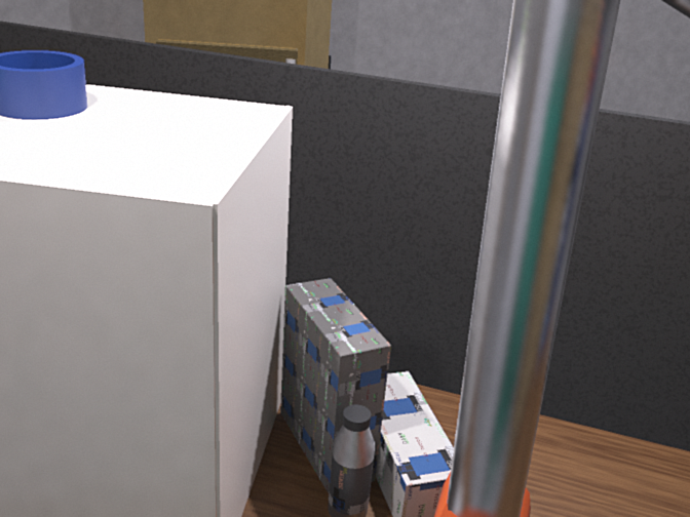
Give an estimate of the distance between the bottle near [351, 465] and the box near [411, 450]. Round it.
Looks like 3 in.

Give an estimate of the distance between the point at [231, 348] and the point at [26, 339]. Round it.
Looks like 7 in.

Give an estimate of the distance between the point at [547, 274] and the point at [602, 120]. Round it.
Looks like 28 in.

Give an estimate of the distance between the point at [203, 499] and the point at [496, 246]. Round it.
Looks like 15 in.

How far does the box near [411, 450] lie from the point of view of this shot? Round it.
33 in from the camera.

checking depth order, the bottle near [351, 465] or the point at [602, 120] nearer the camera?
The bottle near [351, 465] is closer.

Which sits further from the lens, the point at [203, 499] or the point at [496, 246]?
I think the point at [203, 499].

